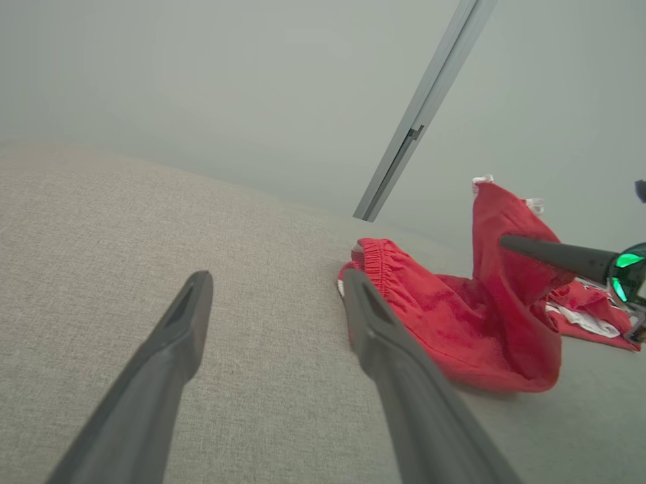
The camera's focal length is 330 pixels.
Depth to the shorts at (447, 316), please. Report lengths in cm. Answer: 30.7 centimeters
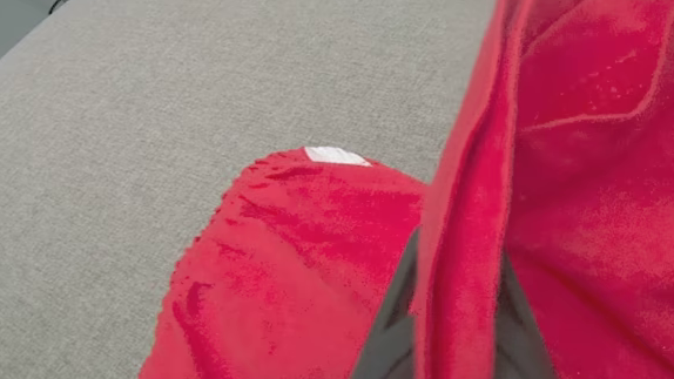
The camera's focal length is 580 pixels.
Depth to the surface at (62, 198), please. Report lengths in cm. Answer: 33.9 centimeters
